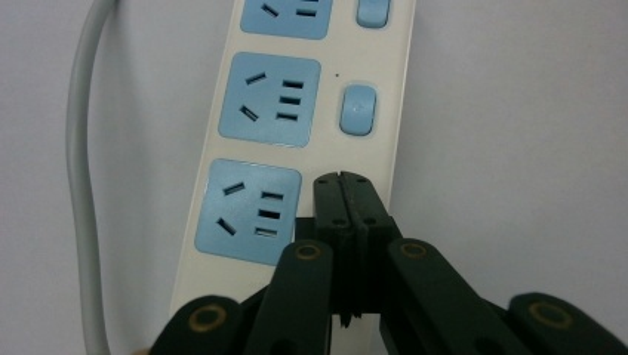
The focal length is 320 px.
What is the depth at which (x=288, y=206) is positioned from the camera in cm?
11.5

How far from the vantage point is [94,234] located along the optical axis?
0.430ft

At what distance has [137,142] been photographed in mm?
156

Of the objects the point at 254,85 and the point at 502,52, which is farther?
the point at 502,52

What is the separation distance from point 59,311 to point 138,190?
6.6 cm

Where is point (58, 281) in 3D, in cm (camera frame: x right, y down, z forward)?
(-12.0, 4.9, 15.0)

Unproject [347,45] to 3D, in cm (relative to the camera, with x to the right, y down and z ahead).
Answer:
(1.2, -5.0, 12.0)

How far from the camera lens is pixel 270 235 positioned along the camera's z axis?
0.115 meters

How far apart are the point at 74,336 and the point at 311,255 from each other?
0.142 metres

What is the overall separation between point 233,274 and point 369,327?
5.2 cm

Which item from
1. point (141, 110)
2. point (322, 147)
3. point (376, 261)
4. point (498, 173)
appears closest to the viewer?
point (376, 261)

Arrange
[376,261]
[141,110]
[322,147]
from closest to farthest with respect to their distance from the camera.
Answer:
[376,261] < [322,147] < [141,110]

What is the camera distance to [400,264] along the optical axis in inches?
2.66

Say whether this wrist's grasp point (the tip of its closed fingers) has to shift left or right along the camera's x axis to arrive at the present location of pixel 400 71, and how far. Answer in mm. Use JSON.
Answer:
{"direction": "right", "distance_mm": 22}

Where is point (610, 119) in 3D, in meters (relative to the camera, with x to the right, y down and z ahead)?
(0.127, -0.025, 0.136)

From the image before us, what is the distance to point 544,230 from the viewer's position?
0.436ft

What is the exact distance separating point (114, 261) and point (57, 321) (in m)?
0.038

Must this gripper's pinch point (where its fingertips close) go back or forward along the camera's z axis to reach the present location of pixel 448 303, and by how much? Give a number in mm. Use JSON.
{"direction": "back", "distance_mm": 57}

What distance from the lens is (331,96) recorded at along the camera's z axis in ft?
0.387

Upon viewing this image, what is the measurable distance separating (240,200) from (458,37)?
0.123 metres

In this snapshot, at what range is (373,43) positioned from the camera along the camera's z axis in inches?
4.70

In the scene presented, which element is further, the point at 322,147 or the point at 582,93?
the point at 582,93

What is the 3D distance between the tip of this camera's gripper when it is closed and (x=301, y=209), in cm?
1.5

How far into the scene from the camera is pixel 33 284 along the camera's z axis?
15.0cm

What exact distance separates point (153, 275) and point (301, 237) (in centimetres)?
9.6

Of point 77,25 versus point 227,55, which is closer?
point 227,55

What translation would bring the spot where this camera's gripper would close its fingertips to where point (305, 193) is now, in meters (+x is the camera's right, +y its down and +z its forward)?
(-0.013, -0.002, 0.003)
